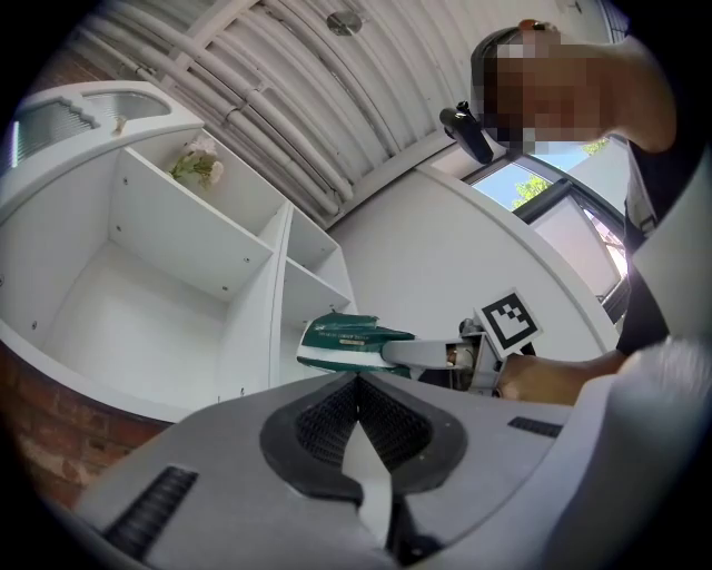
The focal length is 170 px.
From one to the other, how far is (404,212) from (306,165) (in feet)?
2.766

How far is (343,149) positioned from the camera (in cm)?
134.2

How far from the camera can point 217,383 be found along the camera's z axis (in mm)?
280

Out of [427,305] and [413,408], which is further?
[427,305]

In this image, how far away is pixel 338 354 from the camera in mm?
214

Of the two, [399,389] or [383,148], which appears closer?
[399,389]

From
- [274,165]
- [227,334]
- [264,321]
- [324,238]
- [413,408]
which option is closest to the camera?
[413,408]

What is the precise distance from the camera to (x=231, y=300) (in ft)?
1.380

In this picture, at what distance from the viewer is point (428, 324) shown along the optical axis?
746 mm

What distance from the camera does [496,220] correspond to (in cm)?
74.3

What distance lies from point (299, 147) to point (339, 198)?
2.077ft

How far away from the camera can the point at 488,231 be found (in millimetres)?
754

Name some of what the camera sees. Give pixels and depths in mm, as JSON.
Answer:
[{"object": "pack", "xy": [347, 342], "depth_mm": 217}]

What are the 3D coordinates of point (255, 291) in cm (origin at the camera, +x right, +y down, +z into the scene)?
(-21.7, 1.5, 32.6)

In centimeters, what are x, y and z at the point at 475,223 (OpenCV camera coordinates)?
(68.5, -35.4, 82.2)

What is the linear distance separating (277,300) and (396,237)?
3.283 ft

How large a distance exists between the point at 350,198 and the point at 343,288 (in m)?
0.981

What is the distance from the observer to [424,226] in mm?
1028
